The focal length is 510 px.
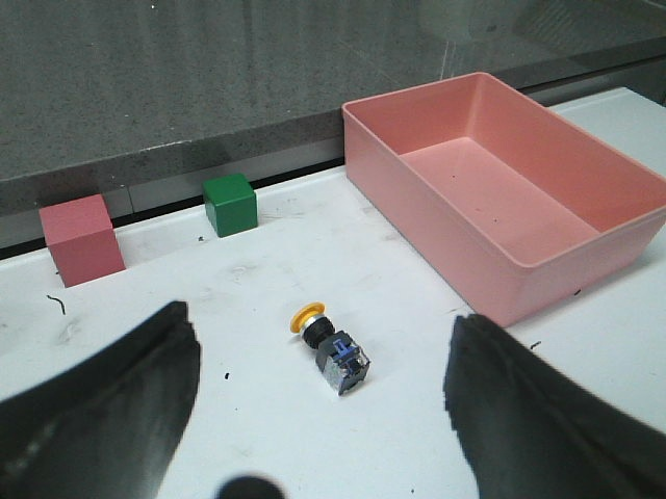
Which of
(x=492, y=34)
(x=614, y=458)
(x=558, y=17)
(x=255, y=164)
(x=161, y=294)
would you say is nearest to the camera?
(x=614, y=458)

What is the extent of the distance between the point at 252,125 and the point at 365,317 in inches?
10.16

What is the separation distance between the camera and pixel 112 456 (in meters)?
0.076

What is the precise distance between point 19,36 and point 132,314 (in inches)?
19.92

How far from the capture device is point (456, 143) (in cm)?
75.9

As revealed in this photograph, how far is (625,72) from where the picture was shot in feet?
3.028

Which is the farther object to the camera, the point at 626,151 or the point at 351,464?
the point at 626,151

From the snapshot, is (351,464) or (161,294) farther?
(161,294)

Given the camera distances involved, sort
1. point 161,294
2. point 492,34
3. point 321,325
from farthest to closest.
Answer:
point 492,34 > point 161,294 > point 321,325

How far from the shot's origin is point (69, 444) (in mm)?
66

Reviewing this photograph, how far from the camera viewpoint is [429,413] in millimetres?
434

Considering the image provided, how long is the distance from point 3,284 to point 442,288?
0.447 meters

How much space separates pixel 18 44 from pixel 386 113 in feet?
1.730

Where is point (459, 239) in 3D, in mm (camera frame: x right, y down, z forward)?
(122, 13, 496)

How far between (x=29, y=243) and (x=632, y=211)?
66.7 cm

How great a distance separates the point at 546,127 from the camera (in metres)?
0.652

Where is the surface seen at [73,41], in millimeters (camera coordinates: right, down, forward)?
(-374, -266, 740)

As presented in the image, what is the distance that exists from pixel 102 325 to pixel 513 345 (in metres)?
0.470

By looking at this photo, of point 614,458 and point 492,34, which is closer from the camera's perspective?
point 614,458

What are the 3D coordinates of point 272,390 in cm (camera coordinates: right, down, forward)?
(-5.3, 14.2, 44.2)

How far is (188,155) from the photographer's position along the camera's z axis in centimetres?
57.3

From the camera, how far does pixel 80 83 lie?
25.35 inches

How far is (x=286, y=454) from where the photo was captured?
0.400 m
